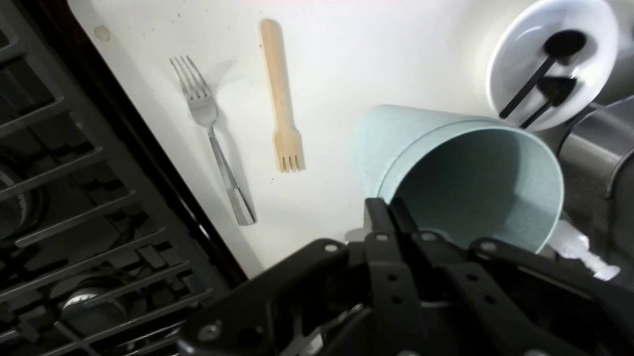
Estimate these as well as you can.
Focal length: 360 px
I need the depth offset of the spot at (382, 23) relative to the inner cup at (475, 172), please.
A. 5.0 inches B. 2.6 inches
A.
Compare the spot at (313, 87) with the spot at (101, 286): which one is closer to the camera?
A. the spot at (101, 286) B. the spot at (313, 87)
B.
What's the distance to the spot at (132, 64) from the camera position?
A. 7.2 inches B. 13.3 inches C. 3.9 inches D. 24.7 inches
B.
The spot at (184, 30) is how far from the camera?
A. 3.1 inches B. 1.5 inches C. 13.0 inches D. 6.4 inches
C.
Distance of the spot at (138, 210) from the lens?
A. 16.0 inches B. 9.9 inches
A.
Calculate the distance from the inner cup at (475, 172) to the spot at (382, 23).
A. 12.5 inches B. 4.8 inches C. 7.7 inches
C.
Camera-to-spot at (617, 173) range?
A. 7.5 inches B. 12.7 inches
B.
